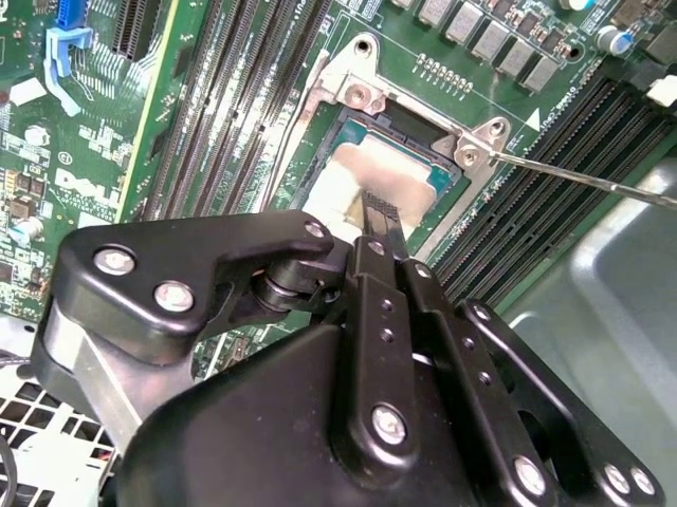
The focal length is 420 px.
Operator: 6.7 cm: is the thin lever at <592, 183> farther than that from the camera? Yes or no?
Robot: yes
Operator: 12 cm: is pixel <276, 146> farther than that from the camera? Yes or no?
Robot: yes
Operator: 5 cm: is pixel <124, 374> farther than that from the camera? Yes or no?
Robot: yes
Operator: 10 cm: is pixel <19, 339> farther than that from the camera? Yes or no?
Robot: yes
Operator: 30 cm: is pixel <669, 390> farther than that from the camera? Yes or no?
Robot: no
Operator: 30 cm: is pixel <310, 280> farther than that from the camera? Yes or no?
Robot: no
Operator: Please report the distance between the lens and pixel <374, 245>.
Robot: 12.6 cm
